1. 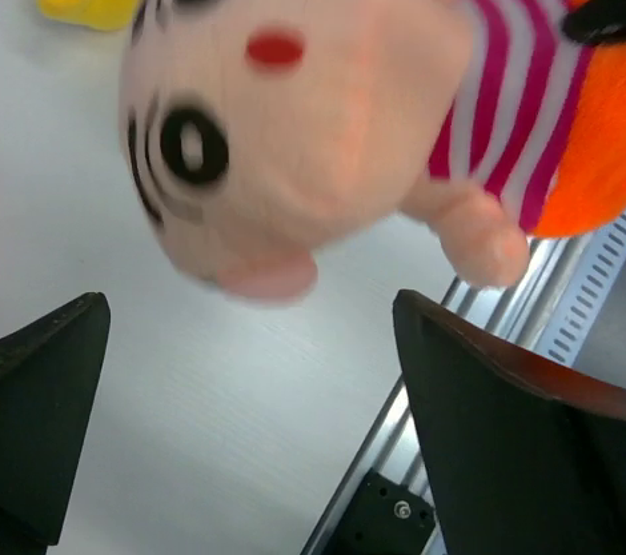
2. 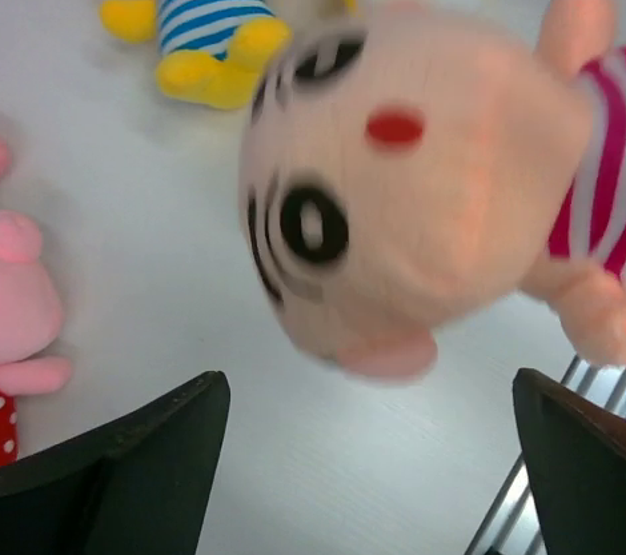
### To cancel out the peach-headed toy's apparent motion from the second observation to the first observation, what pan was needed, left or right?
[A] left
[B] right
A

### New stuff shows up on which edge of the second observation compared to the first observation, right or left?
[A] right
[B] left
B

